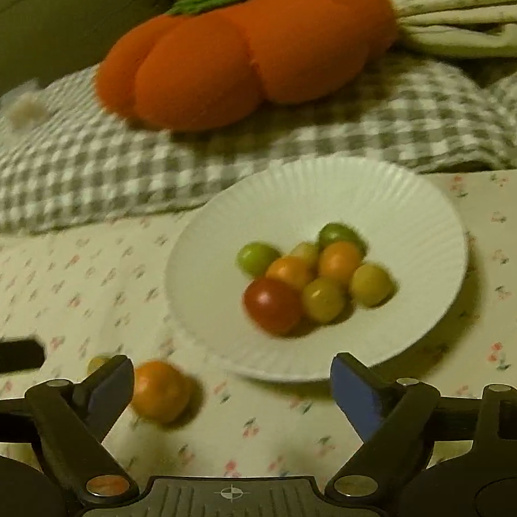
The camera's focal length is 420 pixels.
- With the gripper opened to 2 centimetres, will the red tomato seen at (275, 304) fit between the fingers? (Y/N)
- N
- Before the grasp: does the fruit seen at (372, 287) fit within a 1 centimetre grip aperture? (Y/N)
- N
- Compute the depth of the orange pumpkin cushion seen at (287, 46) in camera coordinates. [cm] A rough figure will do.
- 34 centimetres
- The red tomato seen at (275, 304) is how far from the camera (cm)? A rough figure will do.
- 25 centimetres
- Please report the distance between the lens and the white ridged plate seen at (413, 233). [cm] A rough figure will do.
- 28 centimetres
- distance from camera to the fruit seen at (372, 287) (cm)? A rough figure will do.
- 25 centimetres
